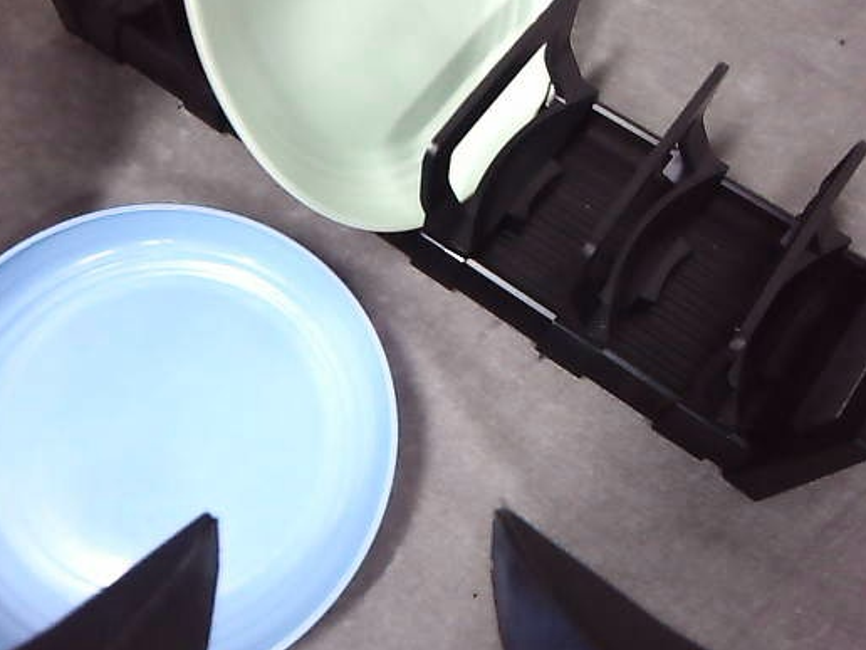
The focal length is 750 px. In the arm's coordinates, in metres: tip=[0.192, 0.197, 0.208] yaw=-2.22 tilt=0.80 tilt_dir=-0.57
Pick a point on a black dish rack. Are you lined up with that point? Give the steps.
Black dish rack: pixel (715, 308)
Where the gripper would land if it went straight down: (383, 630)
Error right in the image: about 0.148 m
Error up in the image: about 0.135 m
Image right, in the arm's axes = (cos(yaw), sin(yaw)) = (cos(-2.22), sin(-2.22)) = (-0.605, -0.797)
Image up, in the arm's axes = (-sin(yaw), cos(yaw)) = (0.797, -0.605)
Move = error right * image right + error up * image up = 0.148 * (-0.605, -0.797) + 0.135 * (0.797, -0.605) = (0.018, -0.200) m
New position = tip + move = (0.192, 0.197) + (0.018, -0.200) = (0.210, -0.003) m
Length of the move = sqrt(0.018^2 + (-0.200)^2) = 0.201 m
Lined up (within 0.02 m)? 0.201 >= 0.02, so no
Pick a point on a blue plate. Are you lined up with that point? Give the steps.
Blue plate: pixel (153, 366)
Where the gripper would land if it went straight down: (383, 630)
Error right in the image: about -0.097 m
Error up in the image: about 0.105 m
Image right, in the arm's axes = (cos(yaw), sin(yaw)) = (cos(-2.22), sin(-2.22)) = (-0.605, -0.797)
Image up, in the arm's axes = (-sin(yaw), cos(yaw)) = (0.797, -0.605)
Move = error right * image right + error up * image up = -0.097 * (-0.605, -0.797) + 0.105 * (0.797, -0.605) = (0.142, 0.014) m
New position = tip + move = (0.192, 0.197) + (0.142, 0.014) = (0.334, 0.211) m
Length of the move = sqrt(0.142^2 + 0.014^2) = 0.143 m
Lined up (within 0.02 m)? 0.143 >= 0.02, so no
